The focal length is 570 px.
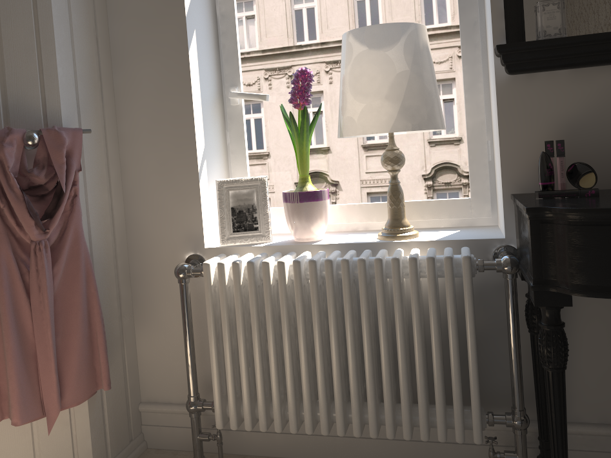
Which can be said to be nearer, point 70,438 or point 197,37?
point 70,438

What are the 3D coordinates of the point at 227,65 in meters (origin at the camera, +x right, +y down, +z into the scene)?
(-0.29, -0.60, 2.05)

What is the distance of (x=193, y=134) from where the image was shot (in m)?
1.86

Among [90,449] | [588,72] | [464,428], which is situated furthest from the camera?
[90,449]

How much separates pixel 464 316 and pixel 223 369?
0.76m

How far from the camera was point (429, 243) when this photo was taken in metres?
1.73

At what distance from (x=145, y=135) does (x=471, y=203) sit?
3.68 feet

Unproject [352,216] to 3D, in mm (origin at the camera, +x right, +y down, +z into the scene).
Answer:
(166, -46, 2018)

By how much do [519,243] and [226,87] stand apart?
1.15 meters

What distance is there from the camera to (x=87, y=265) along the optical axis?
172 cm

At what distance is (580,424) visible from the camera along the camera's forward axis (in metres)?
1.69

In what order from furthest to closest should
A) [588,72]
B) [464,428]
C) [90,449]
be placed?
[90,449]
[464,428]
[588,72]

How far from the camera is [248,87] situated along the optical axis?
2.06 metres

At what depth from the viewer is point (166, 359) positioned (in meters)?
2.01

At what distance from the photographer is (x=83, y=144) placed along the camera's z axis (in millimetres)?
1754

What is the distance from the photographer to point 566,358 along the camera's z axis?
1367 mm

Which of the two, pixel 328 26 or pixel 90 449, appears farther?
pixel 328 26

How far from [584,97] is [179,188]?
4.16 feet

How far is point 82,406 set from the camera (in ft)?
5.78

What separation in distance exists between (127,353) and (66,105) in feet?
2.81

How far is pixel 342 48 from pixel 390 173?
16.5 inches

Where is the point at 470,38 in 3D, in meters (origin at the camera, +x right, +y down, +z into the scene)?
(0.54, -0.63, 1.83)
